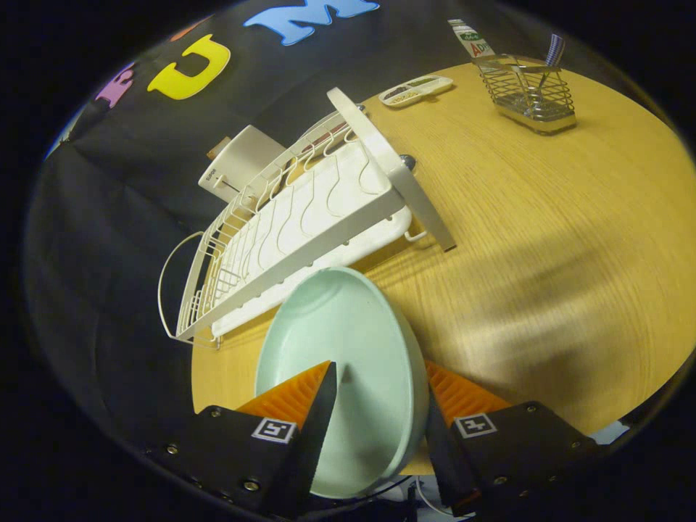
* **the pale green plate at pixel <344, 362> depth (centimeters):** 15.1
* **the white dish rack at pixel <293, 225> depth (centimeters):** 31.9
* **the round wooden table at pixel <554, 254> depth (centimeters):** 10.0
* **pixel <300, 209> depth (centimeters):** 33.1
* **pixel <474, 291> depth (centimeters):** 12.7
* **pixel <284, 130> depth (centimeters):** 65.4
